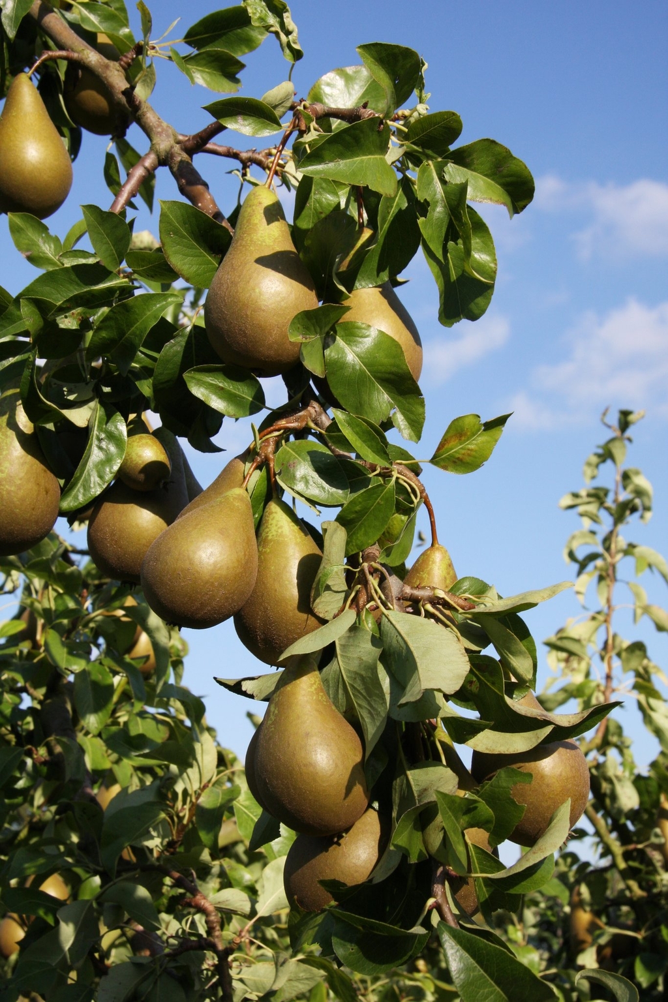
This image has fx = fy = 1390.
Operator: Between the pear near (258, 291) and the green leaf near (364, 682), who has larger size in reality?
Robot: pear
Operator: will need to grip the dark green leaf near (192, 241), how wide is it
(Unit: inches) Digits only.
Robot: 1.7
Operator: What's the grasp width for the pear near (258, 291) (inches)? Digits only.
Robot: 2.5
